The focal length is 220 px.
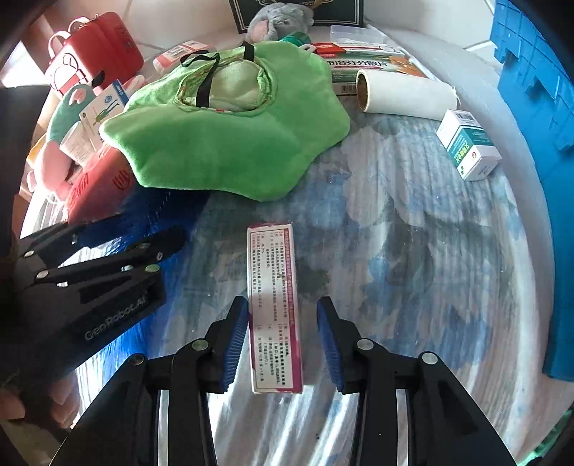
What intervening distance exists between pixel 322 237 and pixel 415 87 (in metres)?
0.170

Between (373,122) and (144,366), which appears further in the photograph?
(373,122)

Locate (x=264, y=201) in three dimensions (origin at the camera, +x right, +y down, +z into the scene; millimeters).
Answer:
(-13, -31, 159)

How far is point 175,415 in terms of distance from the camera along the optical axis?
0.043m

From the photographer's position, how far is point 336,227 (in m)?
0.145

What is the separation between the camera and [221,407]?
11.6 centimetres

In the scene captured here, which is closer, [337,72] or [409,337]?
[409,337]

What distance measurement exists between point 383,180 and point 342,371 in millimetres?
140

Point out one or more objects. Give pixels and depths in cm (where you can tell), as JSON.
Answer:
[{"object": "blue crate", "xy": [531, 89]}, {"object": "pink-edged box", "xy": [274, 308], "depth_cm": 11.7}]

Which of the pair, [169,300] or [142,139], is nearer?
[142,139]

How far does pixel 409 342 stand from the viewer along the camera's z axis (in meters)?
0.114

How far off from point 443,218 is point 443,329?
3.24 inches

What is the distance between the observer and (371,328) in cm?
12.2

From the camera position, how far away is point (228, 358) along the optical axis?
0.244 ft

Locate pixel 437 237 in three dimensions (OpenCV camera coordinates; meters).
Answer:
(0.113, -0.005, 0.132)

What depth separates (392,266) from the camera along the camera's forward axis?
0.431ft

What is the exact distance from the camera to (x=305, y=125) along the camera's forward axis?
0.481ft

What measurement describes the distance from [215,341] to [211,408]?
0.282ft
